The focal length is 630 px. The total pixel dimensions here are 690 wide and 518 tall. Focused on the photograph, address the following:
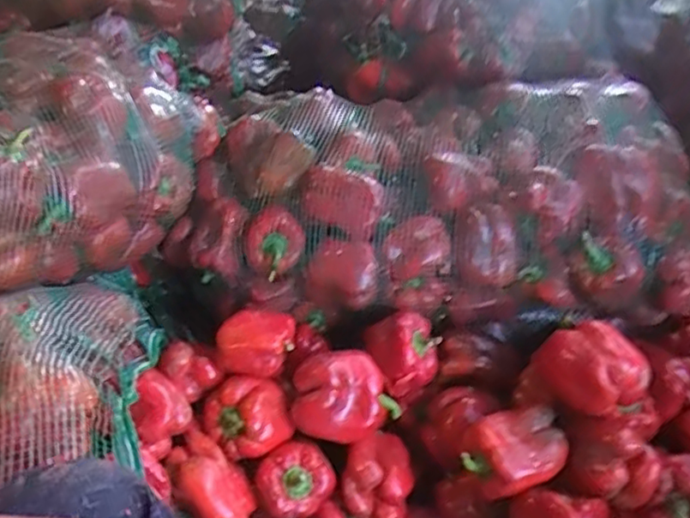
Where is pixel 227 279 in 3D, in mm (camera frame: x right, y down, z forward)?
(-176, 30, 944)

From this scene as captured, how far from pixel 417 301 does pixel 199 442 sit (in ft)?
1.11

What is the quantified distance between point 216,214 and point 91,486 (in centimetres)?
65.5

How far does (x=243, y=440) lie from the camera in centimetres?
72.4

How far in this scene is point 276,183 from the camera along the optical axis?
3.134 feet

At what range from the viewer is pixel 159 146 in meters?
1.00

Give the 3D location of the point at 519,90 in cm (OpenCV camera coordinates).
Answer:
(28.2, -27.1, 102.0)

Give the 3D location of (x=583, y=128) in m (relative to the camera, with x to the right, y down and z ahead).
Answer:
(0.343, -0.188, 0.912)

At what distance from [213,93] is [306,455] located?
1397 mm

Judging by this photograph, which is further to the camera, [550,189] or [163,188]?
[163,188]

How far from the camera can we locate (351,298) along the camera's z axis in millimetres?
860

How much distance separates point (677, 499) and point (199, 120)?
2.999 ft

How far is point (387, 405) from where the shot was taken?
2.515 ft

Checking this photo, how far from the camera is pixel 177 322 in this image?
1.16 m

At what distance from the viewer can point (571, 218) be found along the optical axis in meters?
0.81

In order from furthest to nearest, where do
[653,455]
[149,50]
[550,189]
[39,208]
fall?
[149,50], [550,189], [39,208], [653,455]

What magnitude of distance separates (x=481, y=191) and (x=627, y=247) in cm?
19.9

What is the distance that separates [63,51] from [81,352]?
95.7 cm

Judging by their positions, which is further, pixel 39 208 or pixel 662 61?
pixel 662 61

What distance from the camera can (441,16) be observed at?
3.923 ft

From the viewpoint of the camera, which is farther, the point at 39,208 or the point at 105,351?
the point at 39,208

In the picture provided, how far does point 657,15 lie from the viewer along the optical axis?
1224 millimetres

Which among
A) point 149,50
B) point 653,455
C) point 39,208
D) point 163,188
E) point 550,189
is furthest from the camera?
point 149,50
